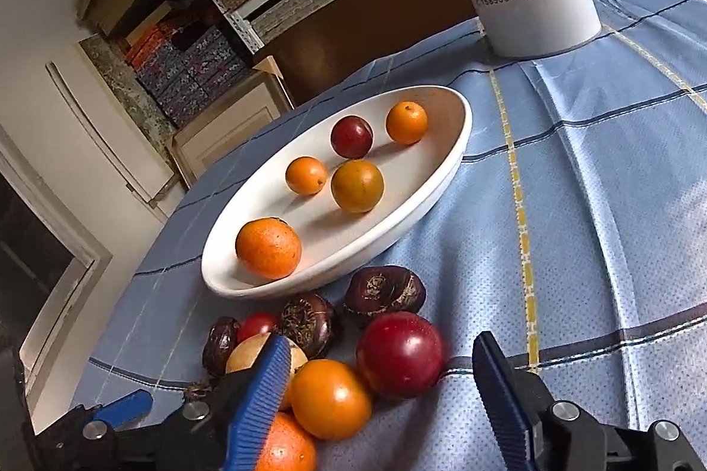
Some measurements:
If the camera faces along -z, as in OpenGL, which would have the smaller z coordinate, the smaller orange fruit at (305, 176) or the red fruit at (402, 360)? Answer: The smaller orange fruit
Does the smaller orange fruit at (305, 176) fail to be farther from the camera than the red fruit at (402, 360)? Answer: No
